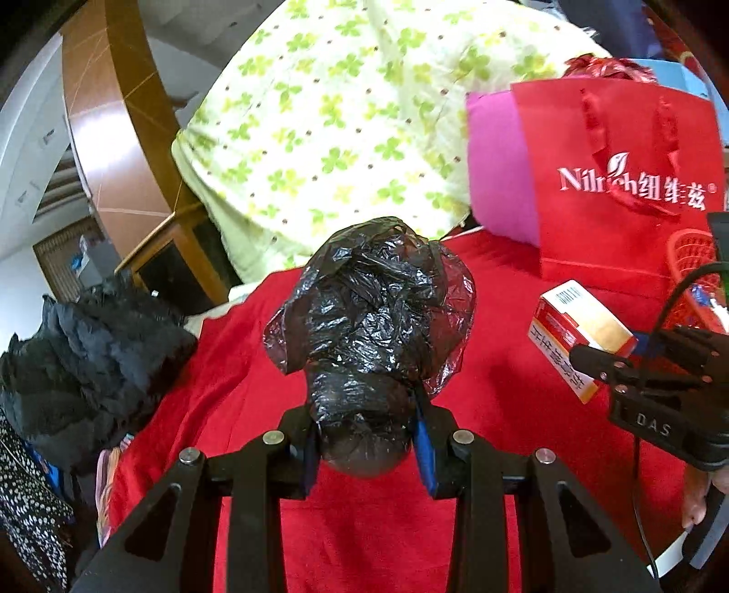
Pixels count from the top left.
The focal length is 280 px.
Estimate the distance between the camera and pixel (414, 324). [centimeters] Return JSON.
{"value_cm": 10.3}
how far pixel (592, 274) from pixel (397, 322)
[centimeters] Return JSON.
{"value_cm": 42.1}
Where along the depth axis is pixel (348, 224), counting from the camera? [centimeters] Return JSON.
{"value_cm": 86.5}
